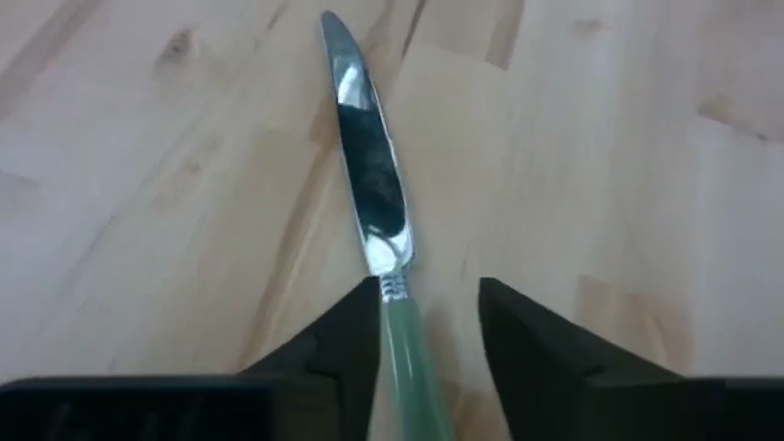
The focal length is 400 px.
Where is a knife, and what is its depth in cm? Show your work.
Pixel: (369, 151)
Opposite edges: (359, 231), (408, 221)
Size in pixels = sqrt((408 - 359)^2 + (231 - 221)^2) = 50 px
Real size: about 1.7 cm
Distance from the camera = focal length * real size / size in pixels = 400 * 1.7 / 50 = 13.6 cm
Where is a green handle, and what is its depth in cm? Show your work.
Pixel: (429, 415)
Opposite edges: (392, 375), (432, 367)
Size in pixels = sqrt((432 - 392)^2 + (375 - 367)^2) = 41 px
Real size: about 1.2 cm
Distance from the camera = focal length * real size / size in pixels = 400 * 1.2 / 41 = 11.7 cm
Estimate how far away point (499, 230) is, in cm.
14.4
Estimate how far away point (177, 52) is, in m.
0.15
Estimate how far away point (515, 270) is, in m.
0.14
